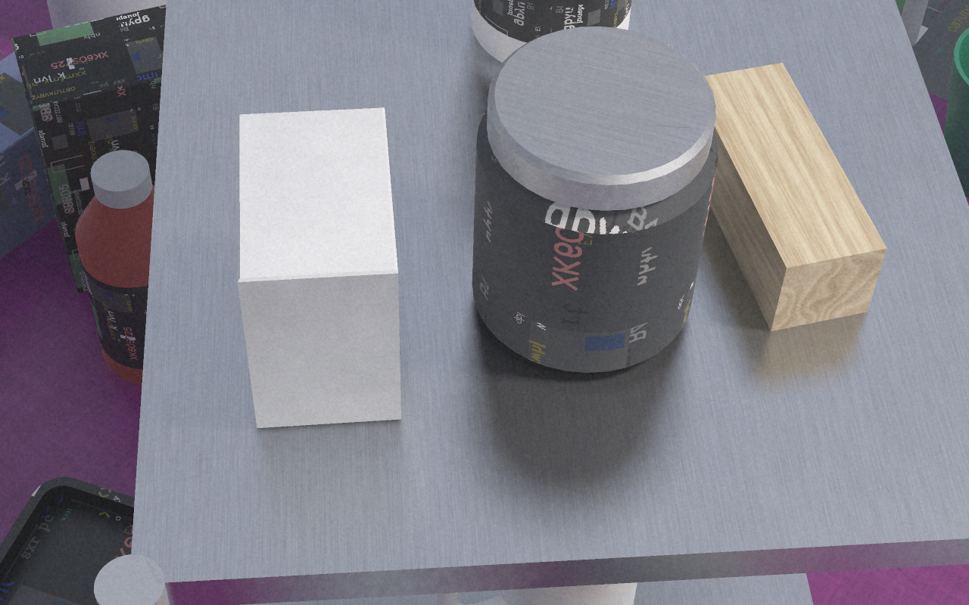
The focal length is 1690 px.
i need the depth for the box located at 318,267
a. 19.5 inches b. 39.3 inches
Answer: a.
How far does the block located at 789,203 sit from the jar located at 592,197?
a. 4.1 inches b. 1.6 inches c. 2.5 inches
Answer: a.
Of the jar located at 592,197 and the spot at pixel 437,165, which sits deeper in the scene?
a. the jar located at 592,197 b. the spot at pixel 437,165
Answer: b.
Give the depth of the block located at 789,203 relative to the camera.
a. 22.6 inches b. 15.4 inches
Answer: a.
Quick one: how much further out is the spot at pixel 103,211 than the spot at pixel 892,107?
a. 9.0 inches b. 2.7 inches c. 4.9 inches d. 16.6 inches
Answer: a.
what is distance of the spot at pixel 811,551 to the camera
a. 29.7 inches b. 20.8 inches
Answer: b.
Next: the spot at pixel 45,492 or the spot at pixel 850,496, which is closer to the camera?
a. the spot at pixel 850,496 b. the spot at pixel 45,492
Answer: a.
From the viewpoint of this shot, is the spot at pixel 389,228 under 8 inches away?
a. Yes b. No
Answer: b.
